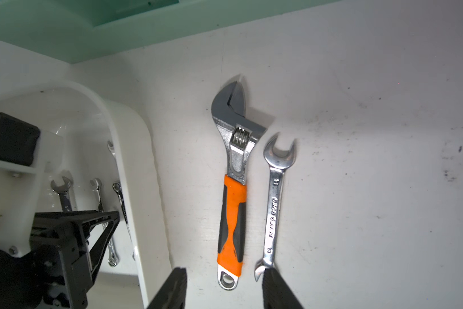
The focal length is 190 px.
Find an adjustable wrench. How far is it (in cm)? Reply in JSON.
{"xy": [241, 133], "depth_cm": 17.6}
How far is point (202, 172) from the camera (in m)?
0.203
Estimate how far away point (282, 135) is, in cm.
17.9
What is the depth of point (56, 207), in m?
0.246
